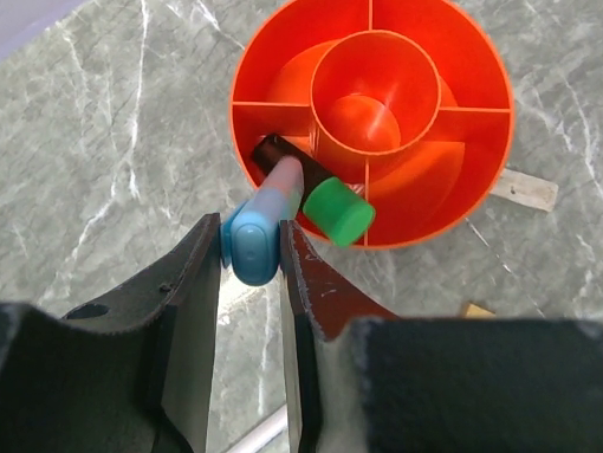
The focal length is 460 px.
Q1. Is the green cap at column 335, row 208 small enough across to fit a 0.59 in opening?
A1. No.

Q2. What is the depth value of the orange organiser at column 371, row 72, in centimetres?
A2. 26 cm.

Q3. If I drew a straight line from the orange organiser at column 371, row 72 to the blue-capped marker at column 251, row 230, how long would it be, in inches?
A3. 6 in.

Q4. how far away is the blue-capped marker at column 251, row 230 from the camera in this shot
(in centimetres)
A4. 13 cm.

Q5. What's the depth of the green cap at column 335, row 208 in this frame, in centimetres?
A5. 23 cm.

